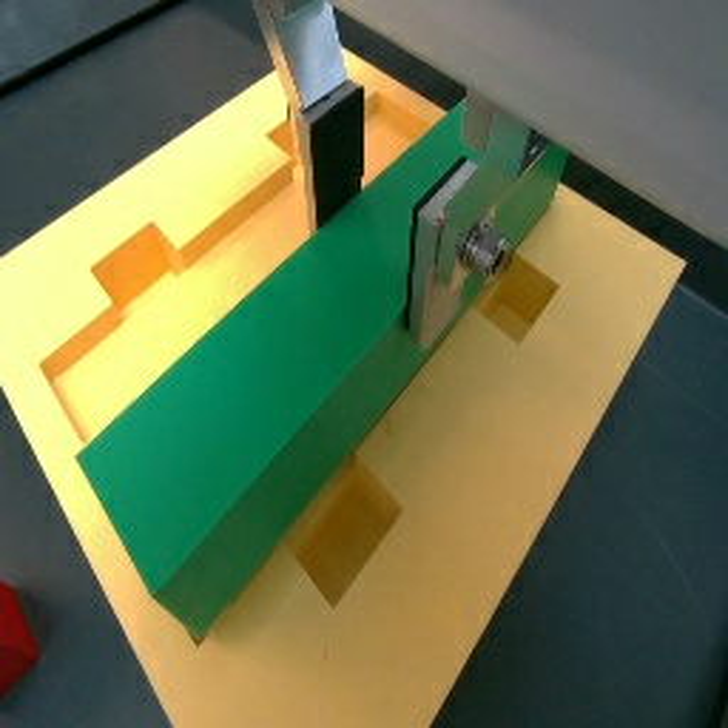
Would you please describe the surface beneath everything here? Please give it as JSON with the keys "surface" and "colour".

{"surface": "a flat, smooth tabletop or similar surface", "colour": "dark bluish grey"}

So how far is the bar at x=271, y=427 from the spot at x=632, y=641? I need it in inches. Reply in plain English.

A string stretched from the bar at x=271, y=427 to the spot at x=632, y=641 would measure 6.4 in.

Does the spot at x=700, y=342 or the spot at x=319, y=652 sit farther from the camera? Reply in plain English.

Comparing the spot at x=700, y=342 with the spot at x=319, y=652, the object at greater depth is the spot at x=700, y=342.

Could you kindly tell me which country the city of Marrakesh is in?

Morocco

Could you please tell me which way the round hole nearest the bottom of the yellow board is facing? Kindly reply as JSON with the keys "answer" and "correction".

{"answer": "It opens upward, on the top face of the board", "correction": "The hole is four-sided, not round"}

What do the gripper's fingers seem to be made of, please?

They seem to be mostly metal, with dark pads on the gripping faces.

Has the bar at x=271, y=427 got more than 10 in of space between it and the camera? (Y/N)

N.

